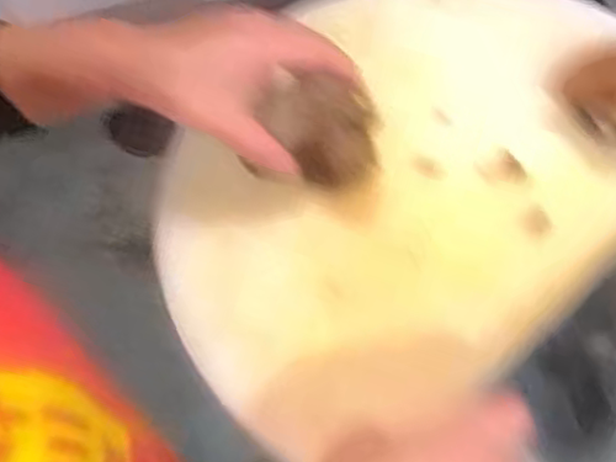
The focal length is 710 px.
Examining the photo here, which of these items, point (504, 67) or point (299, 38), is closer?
point (299, 38)

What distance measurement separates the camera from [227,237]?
0.439m

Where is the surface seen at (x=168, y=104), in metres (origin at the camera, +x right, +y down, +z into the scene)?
(-0.075, -0.068, 0.403)

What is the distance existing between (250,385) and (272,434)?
30 millimetres

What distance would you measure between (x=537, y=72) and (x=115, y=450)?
35.2 centimetres

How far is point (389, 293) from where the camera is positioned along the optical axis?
16.18 inches

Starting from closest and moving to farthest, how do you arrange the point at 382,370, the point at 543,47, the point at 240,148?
the point at 382,370 < the point at 240,148 < the point at 543,47

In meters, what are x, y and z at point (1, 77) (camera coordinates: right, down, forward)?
(-0.159, -0.079, 0.400)

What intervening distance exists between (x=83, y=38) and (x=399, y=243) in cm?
20.6

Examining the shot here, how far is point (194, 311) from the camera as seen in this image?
1.375 feet

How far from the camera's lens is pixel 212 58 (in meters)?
0.405

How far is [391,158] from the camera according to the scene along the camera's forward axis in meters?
0.458

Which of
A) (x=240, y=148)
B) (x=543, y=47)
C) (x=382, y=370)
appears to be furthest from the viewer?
(x=543, y=47)

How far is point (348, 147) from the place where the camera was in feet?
1.366

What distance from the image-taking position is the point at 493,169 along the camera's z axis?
45.0 centimetres

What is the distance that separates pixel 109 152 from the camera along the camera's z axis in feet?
5.099

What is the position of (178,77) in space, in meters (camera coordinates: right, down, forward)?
(-0.069, -0.083, 0.403)

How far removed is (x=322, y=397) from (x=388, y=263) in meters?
0.094

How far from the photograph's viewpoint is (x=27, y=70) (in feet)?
1.301

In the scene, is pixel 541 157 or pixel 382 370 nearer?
pixel 382 370

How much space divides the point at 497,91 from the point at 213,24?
0.193m

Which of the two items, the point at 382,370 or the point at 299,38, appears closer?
the point at 382,370

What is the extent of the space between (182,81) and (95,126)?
1.183m
